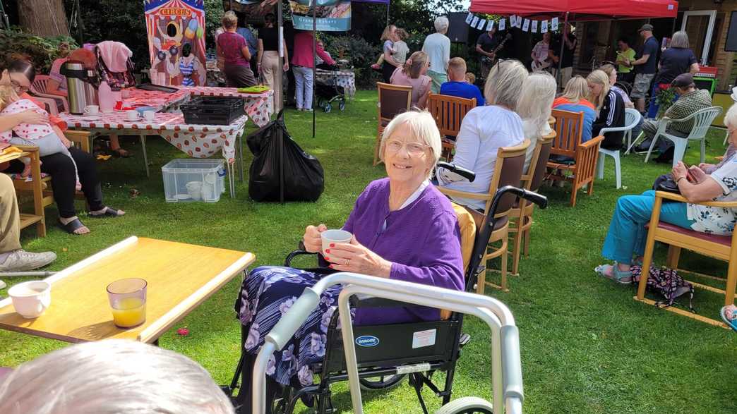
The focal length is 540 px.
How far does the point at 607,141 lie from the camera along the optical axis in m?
6.15

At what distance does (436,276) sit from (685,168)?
2339 millimetres

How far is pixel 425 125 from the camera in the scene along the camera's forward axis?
2.38 meters

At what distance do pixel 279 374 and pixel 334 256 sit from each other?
47 cm

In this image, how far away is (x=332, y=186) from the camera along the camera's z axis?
5.83 metres

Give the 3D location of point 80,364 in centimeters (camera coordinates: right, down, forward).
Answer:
(-30, 16, 56)

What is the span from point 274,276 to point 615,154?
16.9ft

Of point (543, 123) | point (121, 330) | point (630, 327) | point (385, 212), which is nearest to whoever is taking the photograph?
point (121, 330)

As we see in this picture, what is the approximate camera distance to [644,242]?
12.8 feet

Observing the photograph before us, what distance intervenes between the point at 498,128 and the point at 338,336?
2.16m

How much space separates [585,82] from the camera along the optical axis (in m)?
5.78

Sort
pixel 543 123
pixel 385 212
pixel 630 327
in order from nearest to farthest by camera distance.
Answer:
pixel 385 212 → pixel 630 327 → pixel 543 123

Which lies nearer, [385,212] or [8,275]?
[385,212]

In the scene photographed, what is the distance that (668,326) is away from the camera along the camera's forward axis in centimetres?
336

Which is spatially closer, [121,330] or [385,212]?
[121,330]

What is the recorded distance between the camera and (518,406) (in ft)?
2.88

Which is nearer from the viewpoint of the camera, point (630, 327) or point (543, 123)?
point (630, 327)

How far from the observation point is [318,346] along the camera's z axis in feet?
6.61

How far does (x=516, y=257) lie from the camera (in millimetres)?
4004

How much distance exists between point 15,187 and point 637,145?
319 inches

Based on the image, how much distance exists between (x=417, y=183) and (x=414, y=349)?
2.38 feet

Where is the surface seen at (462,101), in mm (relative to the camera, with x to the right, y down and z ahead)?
(999, -1131, 5809)

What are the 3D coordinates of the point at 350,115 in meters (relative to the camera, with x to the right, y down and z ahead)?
(-0.34, -1.75, 10.36)
